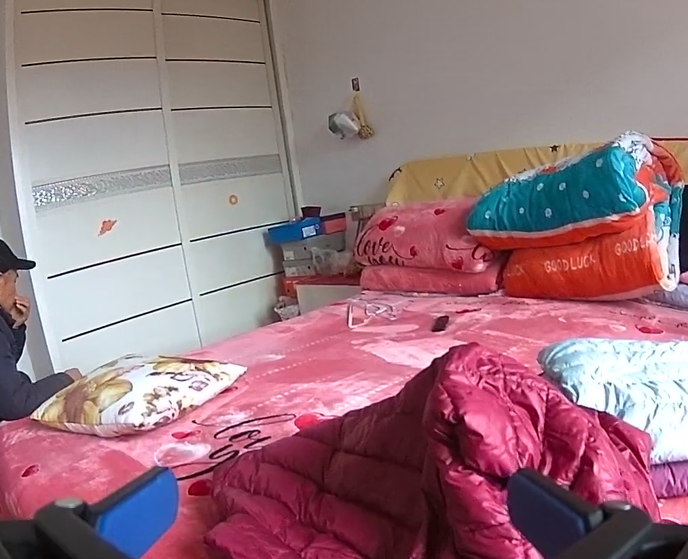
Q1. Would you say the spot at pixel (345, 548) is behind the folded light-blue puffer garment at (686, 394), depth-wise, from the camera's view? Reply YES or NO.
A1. NO

